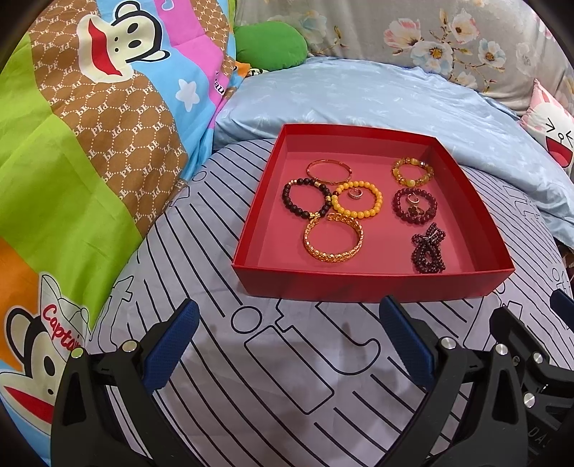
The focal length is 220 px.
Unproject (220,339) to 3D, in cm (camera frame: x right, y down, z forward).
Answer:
(-5.4, 8.6, 16.0)

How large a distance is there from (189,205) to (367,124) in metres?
0.299

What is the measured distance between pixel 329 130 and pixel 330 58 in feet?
2.745

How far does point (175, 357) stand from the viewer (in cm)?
7.3

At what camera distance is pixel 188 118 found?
1.004 feet

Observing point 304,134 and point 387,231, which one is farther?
point 304,134

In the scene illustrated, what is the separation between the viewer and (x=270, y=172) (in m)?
0.237

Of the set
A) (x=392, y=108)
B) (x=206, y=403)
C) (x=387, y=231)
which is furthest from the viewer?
(x=392, y=108)

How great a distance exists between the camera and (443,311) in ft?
0.494

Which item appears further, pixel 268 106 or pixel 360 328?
pixel 268 106

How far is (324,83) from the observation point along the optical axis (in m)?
0.504

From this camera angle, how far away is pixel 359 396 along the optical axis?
0.399 feet

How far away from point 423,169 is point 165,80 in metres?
0.425

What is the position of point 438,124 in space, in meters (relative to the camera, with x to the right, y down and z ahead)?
(0.309, -0.221, 0.329)

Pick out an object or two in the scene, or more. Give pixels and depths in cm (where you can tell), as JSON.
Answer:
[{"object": "red tray", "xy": [373, 286], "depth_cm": 14.3}, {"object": "thin gold bangle", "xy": [329, 171]}, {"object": "yellow bead bracelet", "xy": [357, 199]}, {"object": "bunched maroon strand", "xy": [429, 248]}, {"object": "maroon bracelet", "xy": [415, 207]}, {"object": "amber bracelet", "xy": [413, 172]}]

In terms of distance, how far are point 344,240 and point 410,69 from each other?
1.030m

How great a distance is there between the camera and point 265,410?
0.122 meters

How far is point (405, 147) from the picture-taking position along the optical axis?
284 mm
